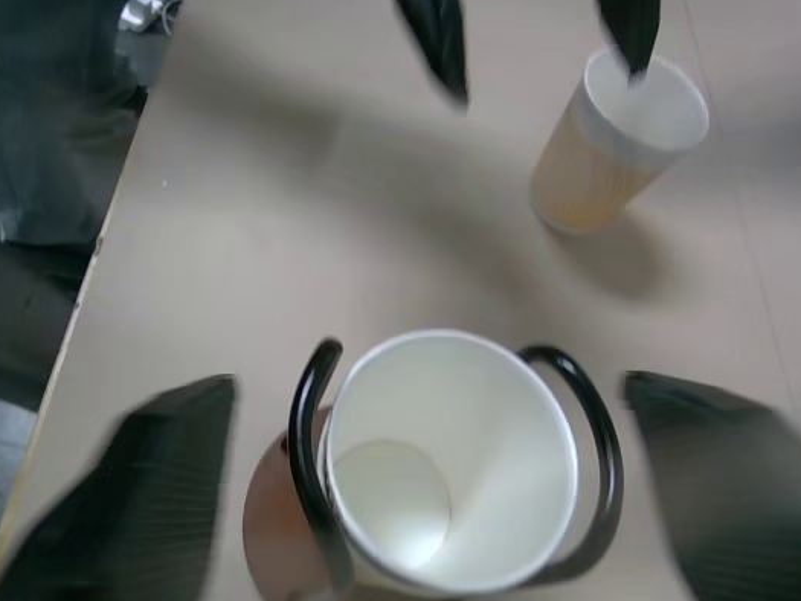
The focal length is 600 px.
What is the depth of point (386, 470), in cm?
27.4
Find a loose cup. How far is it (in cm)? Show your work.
Position in the image: (624, 153)
Edge pixels: (560, 119), (664, 171)
Apparent size = sqrt((664 - 560)^2 + (171 - 119)^2) = 116 px
Physical size: about 6.2 cm
Depth = focal length * physical size / apparent size = 600 * 6.2 / 116 = 32.1 cm
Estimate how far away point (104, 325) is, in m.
0.278
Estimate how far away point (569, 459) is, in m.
0.171
